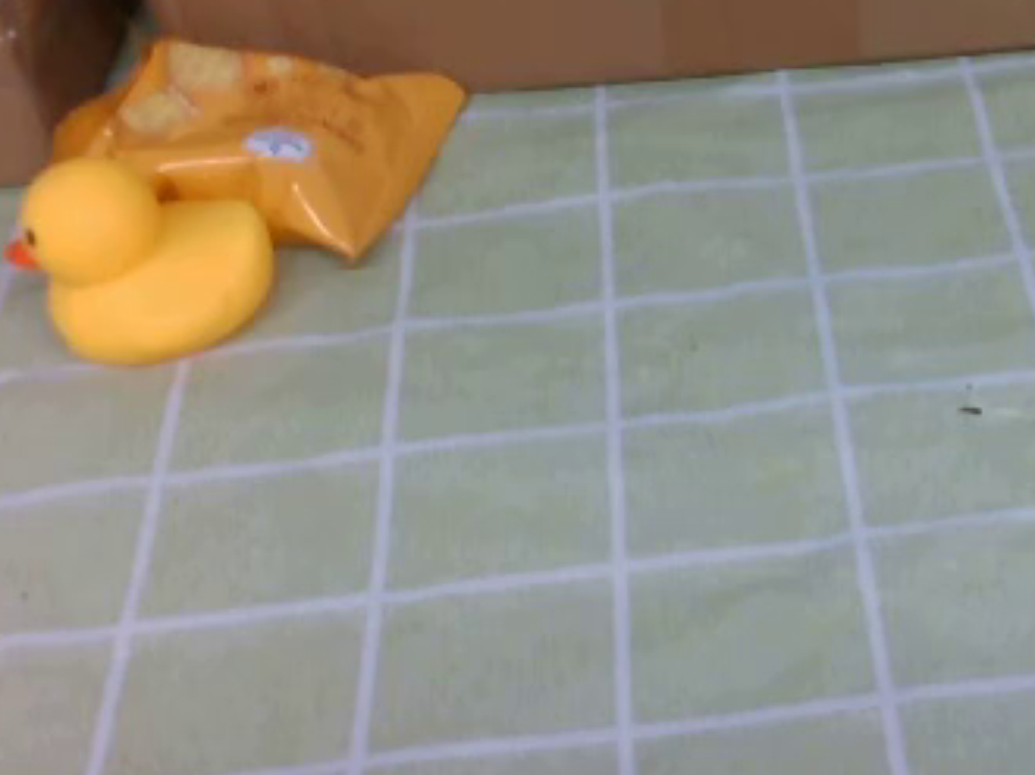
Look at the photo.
> If I poke the left side of the yellow snack packet at (327, 149), as seen in the image, does it move closer to the duck at (155, 280)?
no
> For a vector drawn from the yellow snack packet at (327, 149) to the duck at (155, 280) in image coordinates, does its horizontal component point right or left?
left
